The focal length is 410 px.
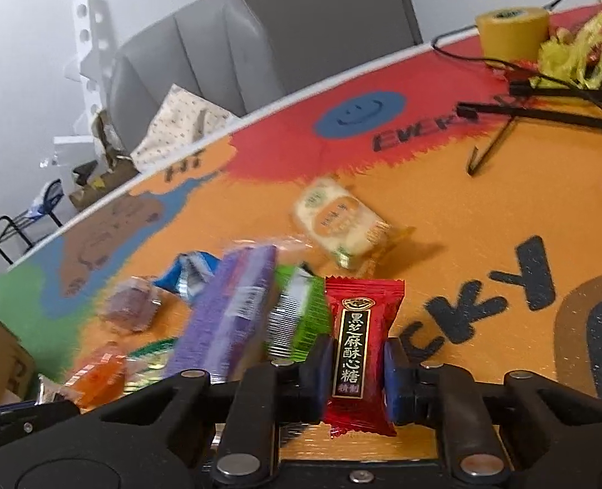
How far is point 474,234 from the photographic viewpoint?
0.229m

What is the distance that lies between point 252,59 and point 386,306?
0.899 metres

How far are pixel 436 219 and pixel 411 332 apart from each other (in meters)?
0.083

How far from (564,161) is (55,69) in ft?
6.907

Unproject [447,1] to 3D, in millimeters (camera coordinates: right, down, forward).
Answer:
(520, -925, 1310)

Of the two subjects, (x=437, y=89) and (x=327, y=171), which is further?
(x=437, y=89)

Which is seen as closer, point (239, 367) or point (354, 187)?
point (239, 367)

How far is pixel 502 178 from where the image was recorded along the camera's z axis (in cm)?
25.3

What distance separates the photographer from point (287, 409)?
0.095 metres

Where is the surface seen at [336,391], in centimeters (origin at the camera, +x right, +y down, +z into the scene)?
(1.0, 4.5, 12.3)

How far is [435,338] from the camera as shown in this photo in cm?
19.3

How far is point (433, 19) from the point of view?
152.4 cm

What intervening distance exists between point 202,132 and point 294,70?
3.421ft

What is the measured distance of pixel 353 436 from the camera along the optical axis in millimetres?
175

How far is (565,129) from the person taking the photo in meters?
0.260

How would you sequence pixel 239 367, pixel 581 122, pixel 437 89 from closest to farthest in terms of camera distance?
pixel 239 367, pixel 581 122, pixel 437 89

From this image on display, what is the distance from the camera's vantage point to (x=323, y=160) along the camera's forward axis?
1.183 feet

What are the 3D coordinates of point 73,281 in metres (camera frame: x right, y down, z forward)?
(-0.255, 0.040, 0.412)

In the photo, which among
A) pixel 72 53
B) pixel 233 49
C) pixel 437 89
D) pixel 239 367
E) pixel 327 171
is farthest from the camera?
pixel 72 53

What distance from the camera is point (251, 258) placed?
0.803ft

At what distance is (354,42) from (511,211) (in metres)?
1.835

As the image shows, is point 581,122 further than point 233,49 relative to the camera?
No

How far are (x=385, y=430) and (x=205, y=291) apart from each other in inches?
5.71
